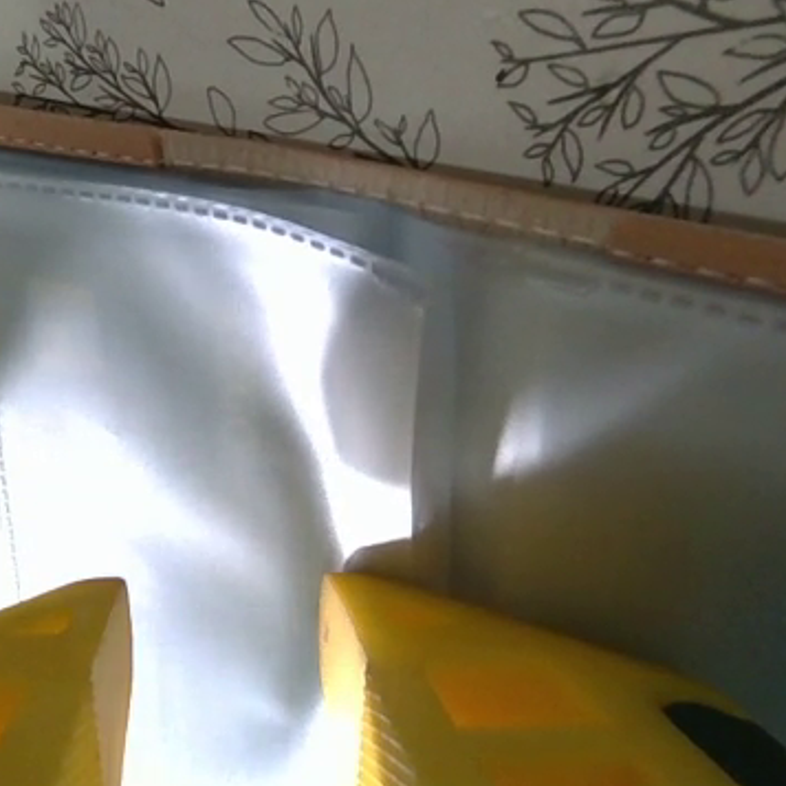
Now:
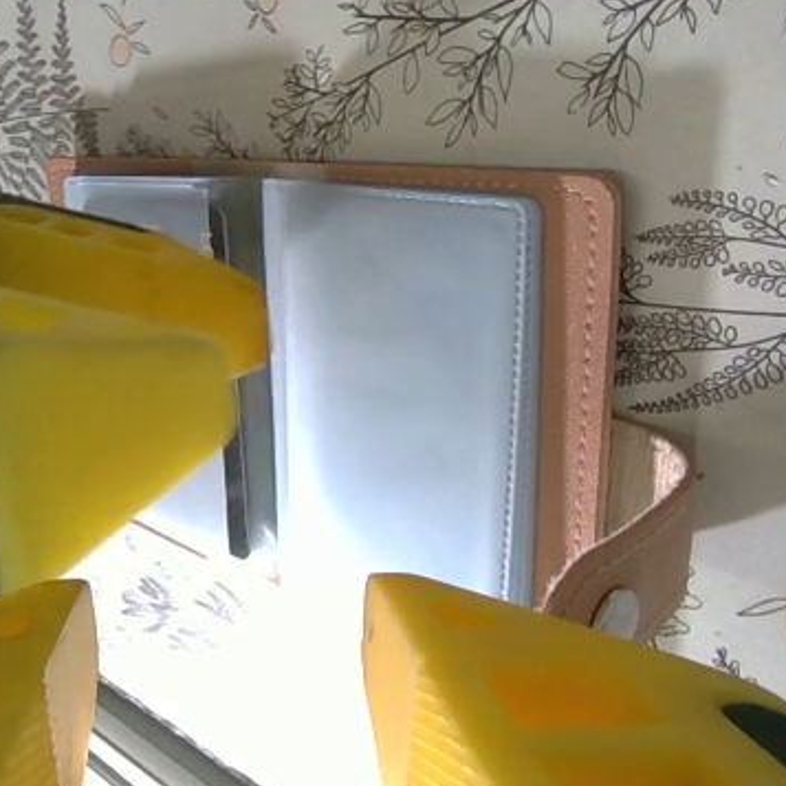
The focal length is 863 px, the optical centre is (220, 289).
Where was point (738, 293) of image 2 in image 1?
out of view
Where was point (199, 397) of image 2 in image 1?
moved
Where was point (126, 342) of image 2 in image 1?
moved
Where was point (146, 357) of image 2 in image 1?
moved
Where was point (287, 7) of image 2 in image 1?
out of view
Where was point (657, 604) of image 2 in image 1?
out of view
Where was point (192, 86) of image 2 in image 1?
out of view
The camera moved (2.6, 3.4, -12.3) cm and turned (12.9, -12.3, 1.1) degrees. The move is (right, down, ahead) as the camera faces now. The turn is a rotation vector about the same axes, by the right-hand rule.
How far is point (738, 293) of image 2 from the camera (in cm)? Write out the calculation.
Same point in image 1: out of view, so can't triangulate
Estimated depth: about 12.7 cm
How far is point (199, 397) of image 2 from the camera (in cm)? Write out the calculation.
Same point in image 1: it moved, so can't triangulate
Estimated depth: about 11.8 cm
